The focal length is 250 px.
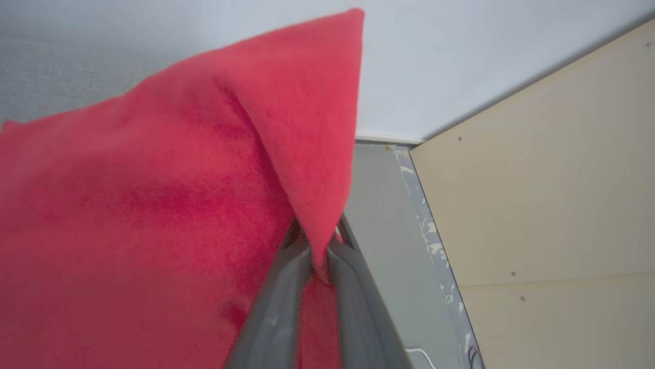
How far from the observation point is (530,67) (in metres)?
0.635

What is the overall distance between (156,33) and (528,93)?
869 mm

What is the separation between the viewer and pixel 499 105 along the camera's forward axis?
0.740 metres

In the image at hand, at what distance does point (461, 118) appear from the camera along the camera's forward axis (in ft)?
2.788

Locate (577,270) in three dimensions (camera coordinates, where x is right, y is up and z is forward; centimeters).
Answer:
(66.3, -17.8, 63.7)

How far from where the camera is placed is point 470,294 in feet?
2.800

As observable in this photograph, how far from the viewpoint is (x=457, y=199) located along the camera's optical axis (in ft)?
2.904

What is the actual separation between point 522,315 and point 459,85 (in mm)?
698

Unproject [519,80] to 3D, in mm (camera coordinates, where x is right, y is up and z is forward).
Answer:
(531, 341, 677)

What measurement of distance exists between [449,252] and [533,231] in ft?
0.898

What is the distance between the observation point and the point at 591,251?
609 millimetres

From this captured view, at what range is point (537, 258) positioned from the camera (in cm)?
70.9

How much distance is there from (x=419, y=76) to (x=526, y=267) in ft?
2.084

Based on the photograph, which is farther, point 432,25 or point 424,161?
point 424,161

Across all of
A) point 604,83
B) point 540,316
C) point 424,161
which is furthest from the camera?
point 424,161

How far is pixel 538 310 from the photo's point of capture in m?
0.715

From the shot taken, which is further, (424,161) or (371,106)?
(424,161)

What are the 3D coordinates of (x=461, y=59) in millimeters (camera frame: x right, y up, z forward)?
(308, 331, 568)

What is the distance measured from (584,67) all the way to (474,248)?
0.572 metres

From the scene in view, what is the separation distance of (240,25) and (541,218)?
0.856m

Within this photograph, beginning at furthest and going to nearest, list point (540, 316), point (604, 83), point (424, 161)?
point (424, 161) → point (540, 316) → point (604, 83)

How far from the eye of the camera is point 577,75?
1.930 ft

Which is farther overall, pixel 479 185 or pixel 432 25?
pixel 479 185
